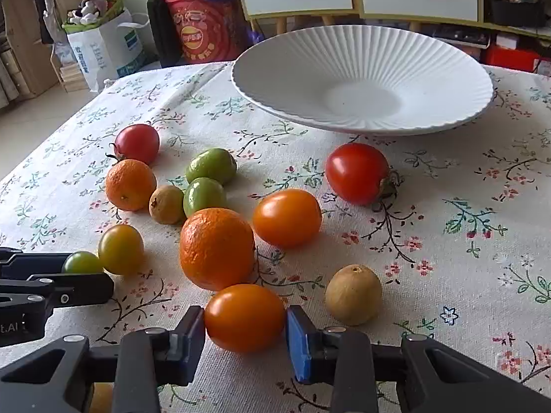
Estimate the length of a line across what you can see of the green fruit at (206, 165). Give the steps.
Physical span ≈ 3.2 cm
Edge pixels: (188, 165), (236, 166)
Apparent span = √((236 - 188)² + (166 - 165)²) = 48 px
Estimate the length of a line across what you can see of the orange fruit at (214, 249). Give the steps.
Physical span ≈ 3.6 cm
Edge pixels: (179, 249), (254, 249)
Apparent span = 254 - 179 = 75 px
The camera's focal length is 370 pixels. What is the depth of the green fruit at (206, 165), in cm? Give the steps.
Distance = focal length × physical span / apparent span = 370 × 3.2 / 48 = 24.7 cm
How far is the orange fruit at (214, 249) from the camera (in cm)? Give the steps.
Distance = focal length × physical span / apparent span = 370 × 3.6 / 75 = 17.8 cm
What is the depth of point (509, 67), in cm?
83.0
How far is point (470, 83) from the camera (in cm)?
23.1
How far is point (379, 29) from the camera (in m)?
0.31
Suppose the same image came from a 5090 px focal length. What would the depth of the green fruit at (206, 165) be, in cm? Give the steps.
Distance = focal length × physical span / apparent span = 5090 × 3.2 / 48 = 339.3 cm
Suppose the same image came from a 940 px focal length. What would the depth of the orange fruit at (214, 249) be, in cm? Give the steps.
Distance = focal length × physical span / apparent span = 940 × 3.6 / 75 = 45.1 cm
